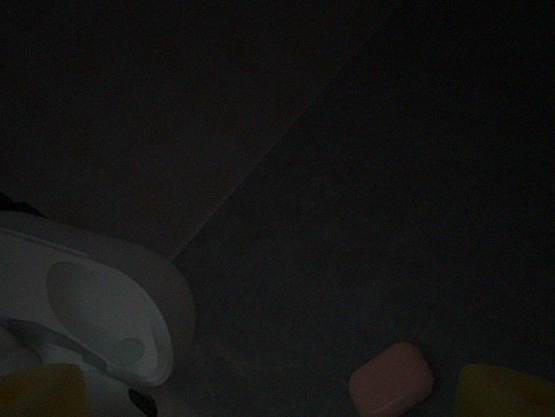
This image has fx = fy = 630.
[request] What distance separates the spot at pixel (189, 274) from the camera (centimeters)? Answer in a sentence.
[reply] The estimated depth of the spot at pixel (189, 274) from the camera is 69.3 cm.
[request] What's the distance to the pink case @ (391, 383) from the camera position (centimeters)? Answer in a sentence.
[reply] The pink case @ (391, 383) is at a depth of 45.1 cm.
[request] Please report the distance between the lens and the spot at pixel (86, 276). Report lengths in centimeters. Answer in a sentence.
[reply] Seen from the camera, the spot at pixel (86, 276) lies at a depth of 10.6 cm.
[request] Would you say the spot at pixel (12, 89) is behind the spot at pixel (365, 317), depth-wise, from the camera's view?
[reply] yes
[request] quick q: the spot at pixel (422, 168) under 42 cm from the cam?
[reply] no
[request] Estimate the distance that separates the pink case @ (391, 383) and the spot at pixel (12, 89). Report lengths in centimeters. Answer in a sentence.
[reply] Measured in 3D, the distance from the pink case @ (391, 383) to the spot at pixel (12, 89) is 48.0 cm.
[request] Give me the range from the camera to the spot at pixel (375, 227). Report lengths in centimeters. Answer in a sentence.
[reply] The camera sees the spot at pixel (375, 227) at a depth of 57.1 cm.
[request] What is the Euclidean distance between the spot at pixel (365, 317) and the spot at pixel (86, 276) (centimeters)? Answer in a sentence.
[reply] The Euclidean distance from the spot at pixel (365, 317) to the spot at pixel (86, 276) measures 43.4 cm.
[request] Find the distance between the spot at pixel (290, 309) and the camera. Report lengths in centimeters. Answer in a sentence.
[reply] The camera sees the spot at pixel (290, 309) at a depth of 57.4 cm.
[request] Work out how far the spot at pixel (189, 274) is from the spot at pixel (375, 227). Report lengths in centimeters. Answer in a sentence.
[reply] Between the spot at pixel (189, 274) and the spot at pixel (375, 227), the distance is 22.8 cm.
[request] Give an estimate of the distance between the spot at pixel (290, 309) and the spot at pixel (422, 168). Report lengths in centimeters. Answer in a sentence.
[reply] From the spot at pixel (290, 309) to the spot at pixel (422, 168) it is 17.6 cm.
